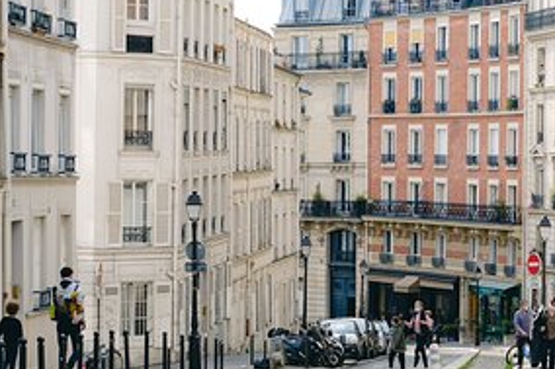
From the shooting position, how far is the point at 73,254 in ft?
148

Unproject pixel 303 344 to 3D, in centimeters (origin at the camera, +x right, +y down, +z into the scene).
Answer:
(76, 460, 5395)

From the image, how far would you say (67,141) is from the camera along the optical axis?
44835mm

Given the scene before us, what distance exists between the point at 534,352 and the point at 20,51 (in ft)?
43.1

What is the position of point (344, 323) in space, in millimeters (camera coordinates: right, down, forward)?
(2212, 4555, 61631)

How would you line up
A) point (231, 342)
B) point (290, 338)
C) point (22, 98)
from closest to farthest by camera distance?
1. point (22, 98)
2. point (290, 338)
3. point (231, 342)

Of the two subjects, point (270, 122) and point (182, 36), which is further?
point (270, 122)

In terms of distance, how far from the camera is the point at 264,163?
76463mm

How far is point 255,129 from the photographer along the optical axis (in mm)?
74249

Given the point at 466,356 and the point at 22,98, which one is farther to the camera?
the point at 466,356

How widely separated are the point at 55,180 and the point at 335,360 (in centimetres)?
1384

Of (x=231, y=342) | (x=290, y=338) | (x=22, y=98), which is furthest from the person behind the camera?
(x=231, y=342)

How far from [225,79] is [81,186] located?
37.0 ft

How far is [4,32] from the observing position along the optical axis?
39.3 m

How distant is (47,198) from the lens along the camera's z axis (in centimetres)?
4310

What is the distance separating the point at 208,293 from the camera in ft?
204

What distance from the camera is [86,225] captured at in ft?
183

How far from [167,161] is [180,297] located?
422 centimetres

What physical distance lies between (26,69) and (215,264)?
23073mm

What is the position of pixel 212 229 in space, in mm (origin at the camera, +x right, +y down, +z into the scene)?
(-2213, 1522, 63709)

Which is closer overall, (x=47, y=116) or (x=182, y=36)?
(x=47, y=116)

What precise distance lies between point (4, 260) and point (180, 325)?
18674 mm

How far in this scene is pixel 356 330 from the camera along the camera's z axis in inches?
2396
